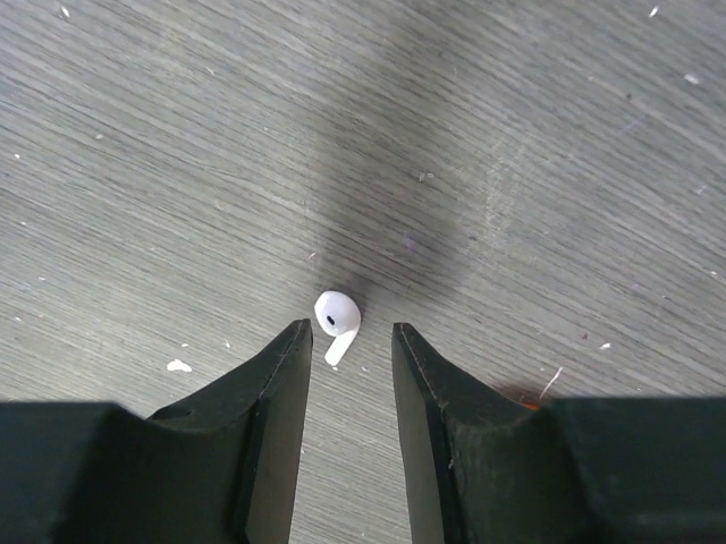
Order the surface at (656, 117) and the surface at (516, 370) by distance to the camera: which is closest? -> The surface at (656, 117), by the look of it.
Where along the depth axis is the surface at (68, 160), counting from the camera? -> Depth: 150 mm.
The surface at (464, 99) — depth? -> I'd say 129 mm.
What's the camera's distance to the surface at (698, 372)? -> The camera is 165 mm from the surface at (698, 372).
